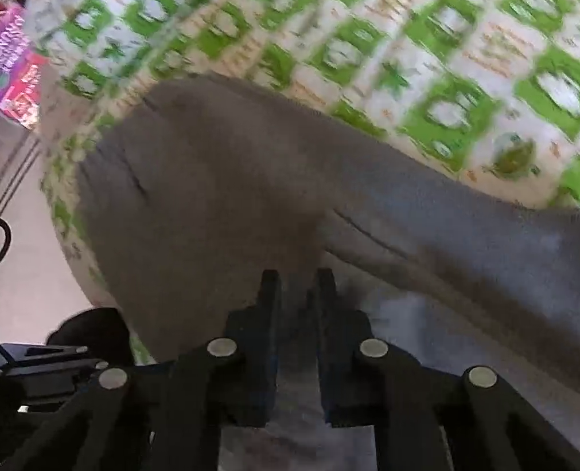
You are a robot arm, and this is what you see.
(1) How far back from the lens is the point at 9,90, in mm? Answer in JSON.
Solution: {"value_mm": 1424}
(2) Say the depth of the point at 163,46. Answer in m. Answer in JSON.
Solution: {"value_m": 0.265}
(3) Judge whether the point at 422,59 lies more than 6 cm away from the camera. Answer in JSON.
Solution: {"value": true}
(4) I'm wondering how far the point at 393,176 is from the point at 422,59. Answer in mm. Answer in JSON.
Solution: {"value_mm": 73}
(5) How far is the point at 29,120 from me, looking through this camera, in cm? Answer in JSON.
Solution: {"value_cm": 163.7}
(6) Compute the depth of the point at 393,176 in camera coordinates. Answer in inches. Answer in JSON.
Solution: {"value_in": 5.7}
